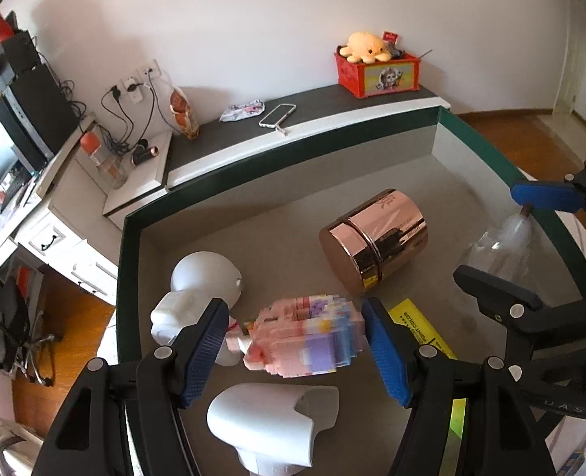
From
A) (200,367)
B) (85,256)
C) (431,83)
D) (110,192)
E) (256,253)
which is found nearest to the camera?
(200,367)

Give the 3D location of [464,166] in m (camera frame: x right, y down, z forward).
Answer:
(0.147, -0.062, 0.173)

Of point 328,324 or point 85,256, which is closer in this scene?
point 328,324

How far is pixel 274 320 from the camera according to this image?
0.339 feet

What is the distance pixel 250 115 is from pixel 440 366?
103.0cm

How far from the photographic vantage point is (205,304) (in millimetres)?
126

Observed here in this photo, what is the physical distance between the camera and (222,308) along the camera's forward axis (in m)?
0.108

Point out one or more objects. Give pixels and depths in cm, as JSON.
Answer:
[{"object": "rose-gold can", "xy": [374, 242], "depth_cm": 12.4}, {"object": "green-rimmed box", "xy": [283, 165], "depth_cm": 17.5}, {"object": "plush octopus", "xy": [365, 47], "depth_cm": 71.7}, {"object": "phone", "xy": [277, 115], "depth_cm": 88.1}, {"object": "low dark shelf", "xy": [299, 120], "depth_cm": 83.9}]

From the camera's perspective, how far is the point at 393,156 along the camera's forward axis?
200 millimetres

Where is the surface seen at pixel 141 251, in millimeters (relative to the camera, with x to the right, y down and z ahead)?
(-113, 10, 163)

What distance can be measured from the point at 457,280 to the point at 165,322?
153 millimetres

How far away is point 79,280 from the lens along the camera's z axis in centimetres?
75.7

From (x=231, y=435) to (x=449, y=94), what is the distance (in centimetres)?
174.7

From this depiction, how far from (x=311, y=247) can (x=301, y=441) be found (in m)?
0.128

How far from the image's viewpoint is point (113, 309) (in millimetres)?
1010

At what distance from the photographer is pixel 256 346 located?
9.5cm

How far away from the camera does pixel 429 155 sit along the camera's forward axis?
21.0cm

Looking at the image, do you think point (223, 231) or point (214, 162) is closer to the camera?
point (223, 231)
